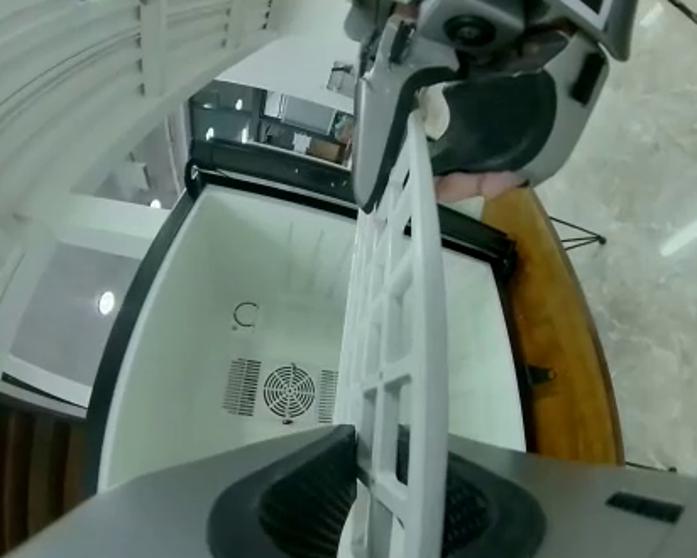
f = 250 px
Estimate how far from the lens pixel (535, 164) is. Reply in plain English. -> Close to 9.1 centimetres.
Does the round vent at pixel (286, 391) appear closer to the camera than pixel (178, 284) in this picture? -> nope
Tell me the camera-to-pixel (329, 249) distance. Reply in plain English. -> Maybe 37.0 centimetres.
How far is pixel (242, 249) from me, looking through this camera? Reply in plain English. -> Looks like 37.2 centimetres.
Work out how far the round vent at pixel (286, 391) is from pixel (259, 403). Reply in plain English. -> Roughly 4.8 centimetres in a straight line.
